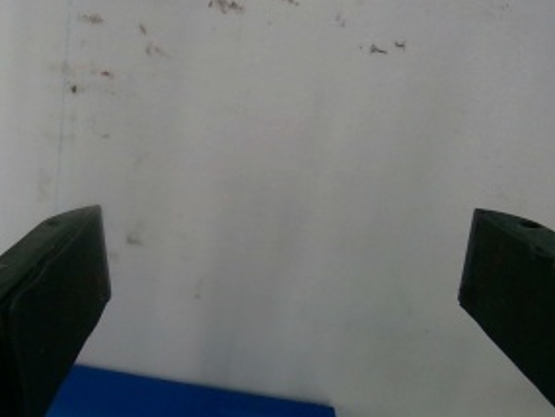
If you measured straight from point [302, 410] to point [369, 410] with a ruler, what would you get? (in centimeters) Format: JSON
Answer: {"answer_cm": 3.8}
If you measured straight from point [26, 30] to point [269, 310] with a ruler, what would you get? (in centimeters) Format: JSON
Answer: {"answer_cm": 17.5}
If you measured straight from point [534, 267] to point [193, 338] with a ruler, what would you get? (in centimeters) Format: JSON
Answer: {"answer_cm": 17.9}
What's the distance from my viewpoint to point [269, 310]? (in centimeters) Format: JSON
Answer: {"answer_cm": 21.7}
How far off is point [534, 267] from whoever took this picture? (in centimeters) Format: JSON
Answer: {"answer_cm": 7.5}
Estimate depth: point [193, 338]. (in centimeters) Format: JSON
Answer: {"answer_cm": 22.0}
